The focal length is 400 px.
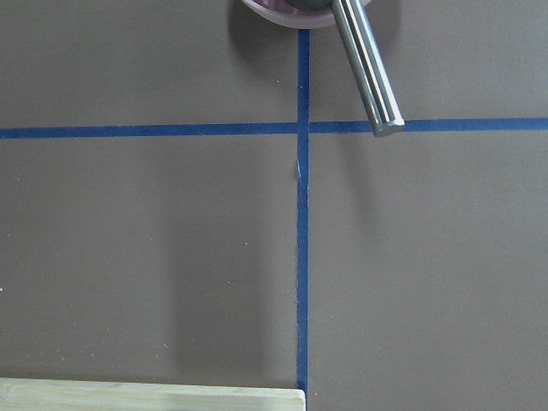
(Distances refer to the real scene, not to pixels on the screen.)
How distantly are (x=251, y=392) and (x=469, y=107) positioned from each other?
31.7cm

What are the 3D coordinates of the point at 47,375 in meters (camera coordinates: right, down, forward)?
(-0.223, 0.168, 0.387)

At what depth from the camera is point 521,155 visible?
1.108 ft

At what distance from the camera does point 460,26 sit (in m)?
0.339

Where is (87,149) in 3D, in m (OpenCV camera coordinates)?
(-0.177, -0.052, 0.374)

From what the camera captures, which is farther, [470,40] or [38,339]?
[38,339]

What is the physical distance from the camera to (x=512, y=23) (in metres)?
0.335

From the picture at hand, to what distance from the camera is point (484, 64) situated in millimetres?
338

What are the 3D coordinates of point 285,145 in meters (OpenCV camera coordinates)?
(0.009, -0.052, 0.356)

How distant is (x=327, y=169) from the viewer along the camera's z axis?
1.160 feet

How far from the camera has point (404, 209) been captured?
0.348 m

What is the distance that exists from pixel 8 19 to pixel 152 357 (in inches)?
13.85

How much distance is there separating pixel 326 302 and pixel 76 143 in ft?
0.910

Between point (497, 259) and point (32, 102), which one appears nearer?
point (497, 259)

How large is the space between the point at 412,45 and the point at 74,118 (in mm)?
316

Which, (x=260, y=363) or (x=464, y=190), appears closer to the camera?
(x=464, y=190)

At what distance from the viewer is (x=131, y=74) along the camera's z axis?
367 millimetres

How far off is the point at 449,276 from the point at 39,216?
384 millimetres

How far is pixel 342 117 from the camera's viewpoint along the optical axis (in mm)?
351

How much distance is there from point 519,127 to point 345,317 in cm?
22.3

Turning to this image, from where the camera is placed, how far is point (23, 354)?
0.388 metres
